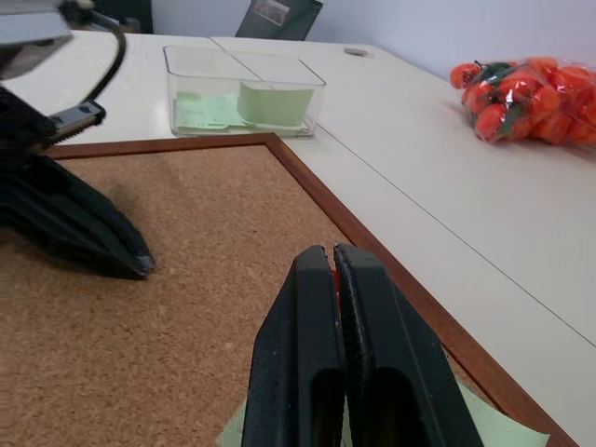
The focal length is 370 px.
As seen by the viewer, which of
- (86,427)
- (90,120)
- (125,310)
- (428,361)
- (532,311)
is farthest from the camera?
(532,311)

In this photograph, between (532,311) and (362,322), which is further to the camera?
(532,311)

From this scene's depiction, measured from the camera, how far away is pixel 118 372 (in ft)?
0.462

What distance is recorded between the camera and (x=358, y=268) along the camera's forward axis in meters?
0.078

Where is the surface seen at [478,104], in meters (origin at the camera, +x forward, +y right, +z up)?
(0.464, 0.236, 0.153)

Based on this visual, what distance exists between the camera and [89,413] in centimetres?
12.7

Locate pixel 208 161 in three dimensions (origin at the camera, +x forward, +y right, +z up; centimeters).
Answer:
(28.2, -6.5, 4.8)

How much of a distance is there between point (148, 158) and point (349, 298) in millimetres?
237

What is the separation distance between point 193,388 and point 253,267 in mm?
73

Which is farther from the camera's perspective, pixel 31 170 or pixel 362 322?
pixel 31 170

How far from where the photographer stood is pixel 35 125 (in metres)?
0.167

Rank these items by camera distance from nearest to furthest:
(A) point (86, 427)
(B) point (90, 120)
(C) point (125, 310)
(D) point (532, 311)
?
1. (A) point (86, 427)
2. (C) point (125, 310)
3. (B) point (90, 120)
4. (D) point (532, 311)

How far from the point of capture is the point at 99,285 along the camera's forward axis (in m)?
0.171

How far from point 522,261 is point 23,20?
0.323m

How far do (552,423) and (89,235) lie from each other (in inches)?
8.71

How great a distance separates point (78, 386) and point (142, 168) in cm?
16.1

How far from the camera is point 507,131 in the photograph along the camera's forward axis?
17.38 inches

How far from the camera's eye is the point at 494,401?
0.521 ft

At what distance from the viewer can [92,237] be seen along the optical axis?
0.171m

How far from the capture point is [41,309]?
156 millimetres

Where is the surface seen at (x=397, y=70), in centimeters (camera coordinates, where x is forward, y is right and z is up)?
(68.7, 19.6, 29.0)

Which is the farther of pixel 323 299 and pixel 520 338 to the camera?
pixel 520 338

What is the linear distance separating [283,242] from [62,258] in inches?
4.52
